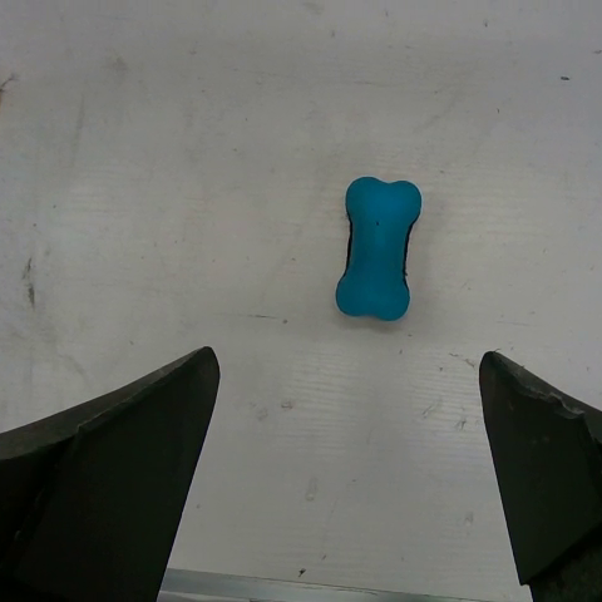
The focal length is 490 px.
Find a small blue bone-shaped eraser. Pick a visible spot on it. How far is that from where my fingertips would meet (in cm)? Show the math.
Where the fingertips would meet: pixel (346, 363), depth ≈ 14.9 cm
Small blue bone-shaped eraser: pixel (383, 210), depth ≈ 25.0 cm
Forward = object depth - fingertip depth = 25.0 - 14.9 = 10.1 cm
Right of the fingertips ≈ 1.4 cm
Down from the fingertips ≈ -6.7 cm
Straight-line distance = √(forward² + right² + down²) = √(10.1² + 1.4² + (-6.7)²) = 12.2 cm
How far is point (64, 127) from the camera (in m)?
0.273
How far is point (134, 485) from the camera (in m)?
0.098
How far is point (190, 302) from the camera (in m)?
0.278
